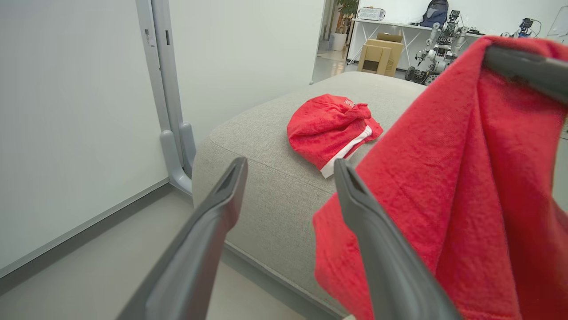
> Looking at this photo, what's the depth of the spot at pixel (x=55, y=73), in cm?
about 38 centimetres
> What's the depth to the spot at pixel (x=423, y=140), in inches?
about 5 inches
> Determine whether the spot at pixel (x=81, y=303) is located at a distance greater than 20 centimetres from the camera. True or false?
true
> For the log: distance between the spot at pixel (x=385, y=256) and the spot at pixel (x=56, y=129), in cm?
about 61 centimetres
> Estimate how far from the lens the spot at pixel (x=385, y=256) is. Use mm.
about 64 millimetres
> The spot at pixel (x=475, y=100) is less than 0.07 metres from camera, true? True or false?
false
